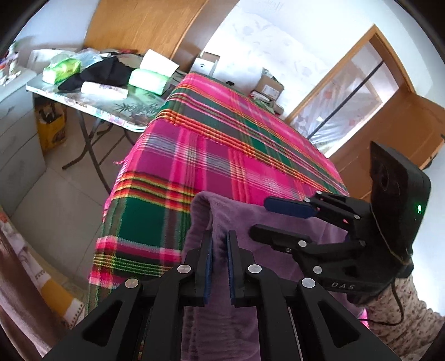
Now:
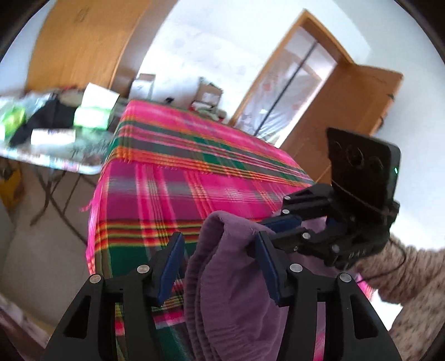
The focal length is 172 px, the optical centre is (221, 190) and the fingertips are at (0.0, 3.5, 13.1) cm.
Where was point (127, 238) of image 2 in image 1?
[149, 194]
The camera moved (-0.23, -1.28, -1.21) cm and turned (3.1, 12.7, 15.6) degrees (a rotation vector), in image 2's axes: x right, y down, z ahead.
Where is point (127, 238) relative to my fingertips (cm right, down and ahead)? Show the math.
Match in image 1: (149, 194)
Lens distortion: too large to triangulate
Estimated depth: about 14.1 cm
Right of the camera: about -9.0 cm
Down from the camera: about 4.6 cm
From the fingertips = (right, down, depth) - fingertips = (-9.0, 4.6, 14.1) - (0.0, 3.5, 13.1) = (-9.0, 1.1, 1.0) cm
If I closed now, would that point be between the fingertips? no
